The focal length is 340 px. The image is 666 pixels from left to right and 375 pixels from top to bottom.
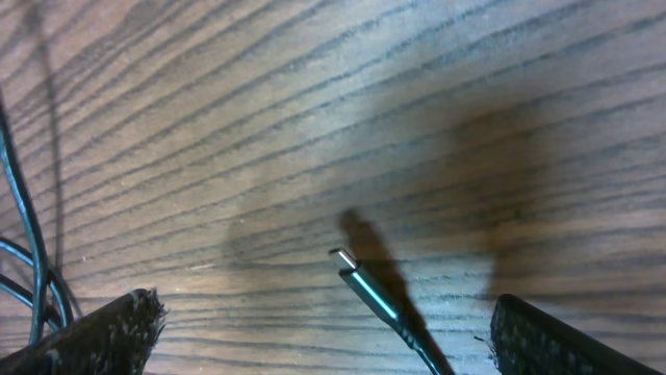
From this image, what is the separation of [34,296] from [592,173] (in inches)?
9.25

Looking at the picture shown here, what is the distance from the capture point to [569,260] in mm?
95

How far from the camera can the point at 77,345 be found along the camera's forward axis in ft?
0.221

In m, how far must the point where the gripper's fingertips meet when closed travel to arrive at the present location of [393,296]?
0.029

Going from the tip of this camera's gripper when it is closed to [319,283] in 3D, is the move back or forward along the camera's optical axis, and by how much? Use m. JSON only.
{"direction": "forward", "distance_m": 0.027}

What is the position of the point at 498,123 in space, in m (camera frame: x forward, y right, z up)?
(0.092, 0.047, 0.017)

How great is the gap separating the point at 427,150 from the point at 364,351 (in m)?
0.076

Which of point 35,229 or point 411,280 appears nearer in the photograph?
point 411,280

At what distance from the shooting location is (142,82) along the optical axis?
0.126m

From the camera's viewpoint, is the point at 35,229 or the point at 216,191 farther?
the point at 35,229

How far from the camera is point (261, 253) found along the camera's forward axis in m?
0.127

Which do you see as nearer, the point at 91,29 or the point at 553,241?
the point at 553,241

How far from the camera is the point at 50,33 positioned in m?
0.135

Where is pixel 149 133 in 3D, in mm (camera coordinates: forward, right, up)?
(130, -70, 20)

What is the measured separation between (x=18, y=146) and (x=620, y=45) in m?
0.229

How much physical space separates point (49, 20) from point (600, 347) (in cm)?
20.3

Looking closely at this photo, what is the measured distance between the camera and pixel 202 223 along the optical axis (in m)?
0.132

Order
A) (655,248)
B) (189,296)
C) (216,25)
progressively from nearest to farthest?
(655,248), (216,25), (189,296)

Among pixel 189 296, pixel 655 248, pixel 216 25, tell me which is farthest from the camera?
pixel 189 296

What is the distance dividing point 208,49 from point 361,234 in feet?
0.267

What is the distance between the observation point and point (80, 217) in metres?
0.153

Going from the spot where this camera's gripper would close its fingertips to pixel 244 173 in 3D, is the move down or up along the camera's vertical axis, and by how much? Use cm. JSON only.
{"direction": "up", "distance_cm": 3.9}

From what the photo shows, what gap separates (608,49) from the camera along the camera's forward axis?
0.082 metres

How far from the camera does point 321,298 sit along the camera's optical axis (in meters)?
0.123

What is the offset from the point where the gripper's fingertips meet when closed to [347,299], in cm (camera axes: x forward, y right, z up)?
(2.5, 0.6, -0.5)

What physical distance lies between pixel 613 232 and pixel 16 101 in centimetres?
23.1

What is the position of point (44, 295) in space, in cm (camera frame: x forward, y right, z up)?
(16.7, -14.3, -5.4)
